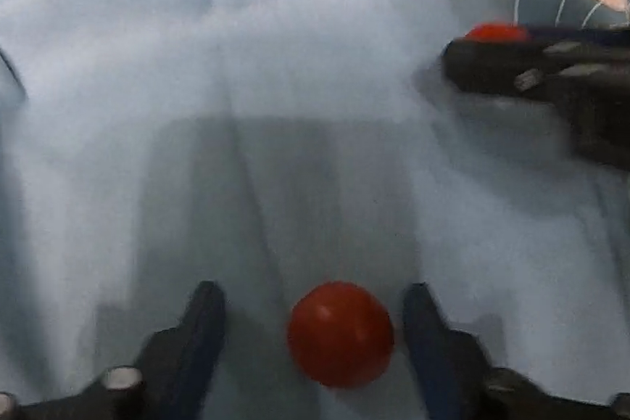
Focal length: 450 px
1. If the photo were rotated a quarter turn counterclockwise, would the blue flowery cloth at pixel 156,3 end up nearer the bottom or top?
Bottom
2. If we cropped this photo down to only its left half, would the part of the blue flowery cloth at pixel 156,3 still be in it?
Yes
